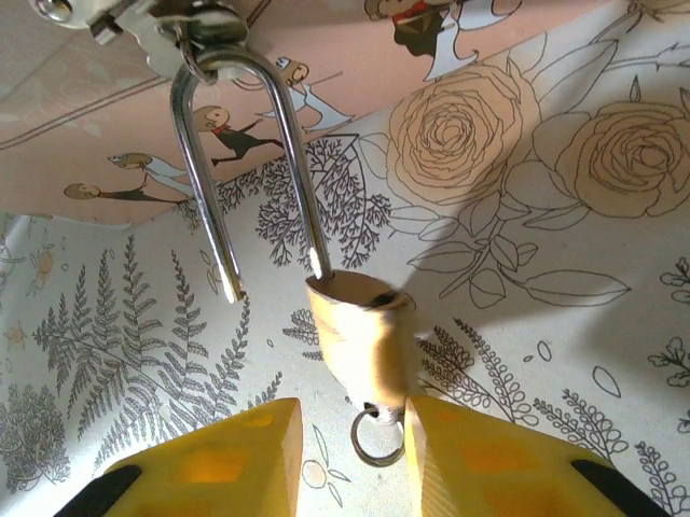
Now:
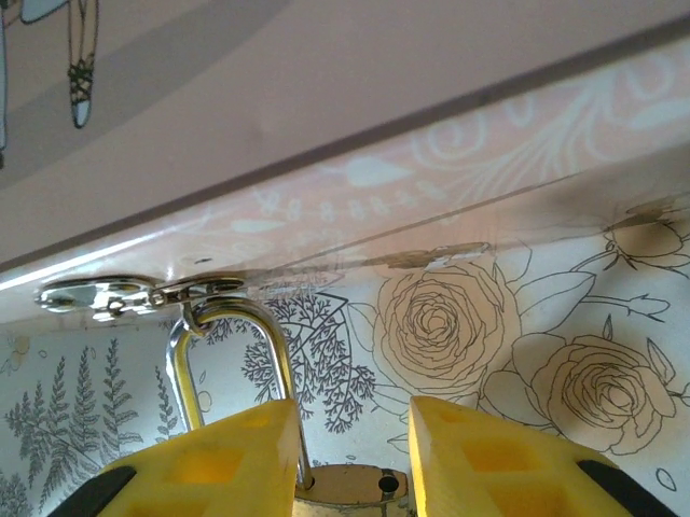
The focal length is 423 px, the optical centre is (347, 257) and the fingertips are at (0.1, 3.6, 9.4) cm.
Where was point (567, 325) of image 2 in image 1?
[590, 98]
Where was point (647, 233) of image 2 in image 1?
out of view
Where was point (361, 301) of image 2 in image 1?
[372, 131]
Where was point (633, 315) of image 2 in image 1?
[662, 69]
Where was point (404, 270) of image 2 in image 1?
[415, 89]
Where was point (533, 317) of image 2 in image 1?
[552, 100]
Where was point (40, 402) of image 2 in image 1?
[64, 313]
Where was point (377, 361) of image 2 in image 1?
[392, 186]
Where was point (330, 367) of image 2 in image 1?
[344, 205]
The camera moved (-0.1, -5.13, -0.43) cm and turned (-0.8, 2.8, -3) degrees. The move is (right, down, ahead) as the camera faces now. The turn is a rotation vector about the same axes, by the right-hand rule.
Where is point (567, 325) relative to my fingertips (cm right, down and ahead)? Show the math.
Same point in image 1: (590, 98)
Lens distortion: small
Corrected for the turn = (590, 98) rotated by (0.8, -2.8, 3) degrees = (572, 108)
Shift in y = 108 − 325 = -217 px
Pixels from centre = 108 − 257 = -149 px
Depth = (focal length × move down − pixels from centre × move ahead) / shift = (423 × (-5.13) − (-149) × (-0.43)) / (-217) = (-2169.99 − 64.07) / (-217) = -2234.06 / (-217) = 10.3 cm
Right of the camera = (x − centre x) × depth / focal length = (567 − 347) × 10.3 / 423 = 5.4 cm
Down from the camera = (y − centre y) × depth / focal length = (325 − 257) × 10.3 / 423 = 1.7 cm
Offset = (right, down, depth) − fingertips = (5.4, 1.7, 10.3) − (0.1, 3.6, 9.4) = (5.3, -1.9, 0.9) cm
Is that point where the fingertips would close? no
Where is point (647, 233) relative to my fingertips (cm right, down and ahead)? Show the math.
Same point in image 1: out of view, so can't triangulate
Depth by eye ≈ 9.6 cm
Right of the camera = (x − centre x) × depth / focal length = (647 − 347) × 9.6 / 423 = 6.8 cm
Down from the camera = (y − centre y) × depth / focal length = (233 − 257) × 9.6 / 423 = -0.5 cm
Offset = (right, down, depth) − fingertips = (6.8, -0.5, 9.6) − (0.1, 3.6, 9.4) = (6.7, -4.1, 0.2) cm
Is that point where the fingertips would close? no
